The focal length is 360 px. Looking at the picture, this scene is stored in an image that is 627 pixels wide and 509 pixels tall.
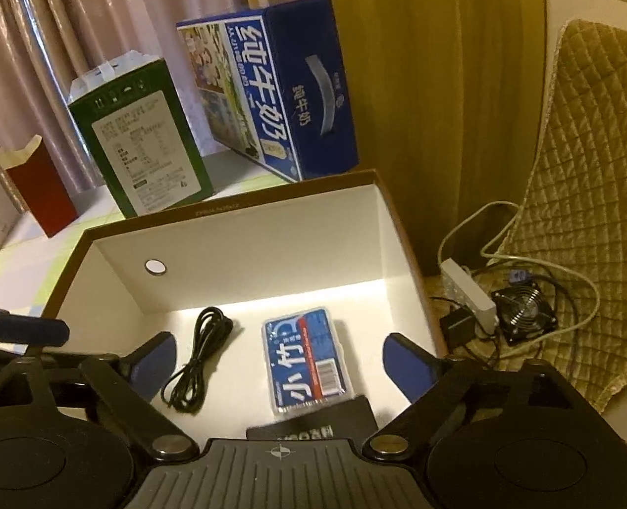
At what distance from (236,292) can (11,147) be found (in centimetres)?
154.6

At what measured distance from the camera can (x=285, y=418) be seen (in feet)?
0.733

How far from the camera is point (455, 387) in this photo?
78mm

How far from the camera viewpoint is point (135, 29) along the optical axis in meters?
1.010

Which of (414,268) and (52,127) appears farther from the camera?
(52,127)

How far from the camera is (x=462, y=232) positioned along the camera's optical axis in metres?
0.754

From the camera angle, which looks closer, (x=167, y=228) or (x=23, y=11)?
(x=167, y=228)

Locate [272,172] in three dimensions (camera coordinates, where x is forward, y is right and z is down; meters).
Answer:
(0.495, -0.055, -0.111)

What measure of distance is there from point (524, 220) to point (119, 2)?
1.374 m

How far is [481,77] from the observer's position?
55.1cm

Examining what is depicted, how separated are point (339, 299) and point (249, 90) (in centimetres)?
27.1

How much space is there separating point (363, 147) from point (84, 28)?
1143 millimetres

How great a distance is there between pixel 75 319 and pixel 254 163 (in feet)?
1.172

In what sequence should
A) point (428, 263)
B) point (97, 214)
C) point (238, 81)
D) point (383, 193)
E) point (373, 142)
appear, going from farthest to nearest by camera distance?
point (428, 263) → point (373, 142) → point (97, 214) → point (238, 81) → point (383, 193)

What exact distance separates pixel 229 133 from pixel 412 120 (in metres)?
0.305

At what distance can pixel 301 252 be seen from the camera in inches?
11.80

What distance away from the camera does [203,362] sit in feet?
0.948

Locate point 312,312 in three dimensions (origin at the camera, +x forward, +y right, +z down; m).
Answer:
(0.282, 0.000, 0.044)

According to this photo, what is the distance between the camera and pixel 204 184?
469 mm

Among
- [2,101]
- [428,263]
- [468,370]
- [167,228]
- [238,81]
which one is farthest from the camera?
[2,101]

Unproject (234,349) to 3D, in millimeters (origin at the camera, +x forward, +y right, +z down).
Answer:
(303, -66, 81)

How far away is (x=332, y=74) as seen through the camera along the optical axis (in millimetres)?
380

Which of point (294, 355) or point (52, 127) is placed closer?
point (294, 355)
